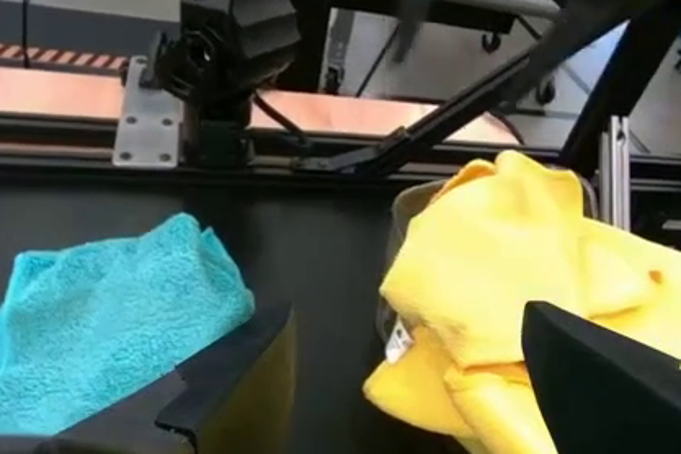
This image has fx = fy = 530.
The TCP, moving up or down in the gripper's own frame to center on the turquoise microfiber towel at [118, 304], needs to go 8.3 centimetres down.
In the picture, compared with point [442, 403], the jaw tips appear higher.
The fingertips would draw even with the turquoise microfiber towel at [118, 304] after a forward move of 18.0 centimetres.
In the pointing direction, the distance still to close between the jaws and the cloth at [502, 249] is 14.1 centimetres.
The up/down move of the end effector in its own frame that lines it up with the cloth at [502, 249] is 3.3 centimetres down.
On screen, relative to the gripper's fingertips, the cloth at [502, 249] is higher.
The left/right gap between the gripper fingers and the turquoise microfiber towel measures 15.4 centimetres left.
